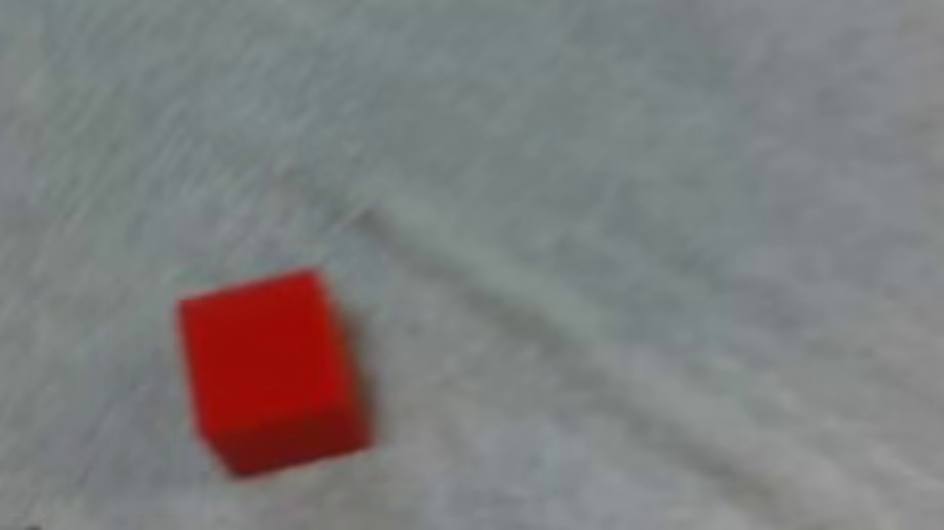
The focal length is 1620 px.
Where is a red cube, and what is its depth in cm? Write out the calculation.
Pixel: (276, 397)
Opposite edges: (249, 286), (292, 463)
Size in pixels = √((292 - 249)² + (463 - 286)²) = 182 px
Physical size ≈ 4.8 cm
Depth = focal length × physical size / size in pixels = 1620 × 4.8 / 182 = 42.7 cm
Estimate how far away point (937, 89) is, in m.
0.46
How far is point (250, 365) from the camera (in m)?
0.40
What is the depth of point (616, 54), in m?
0.47
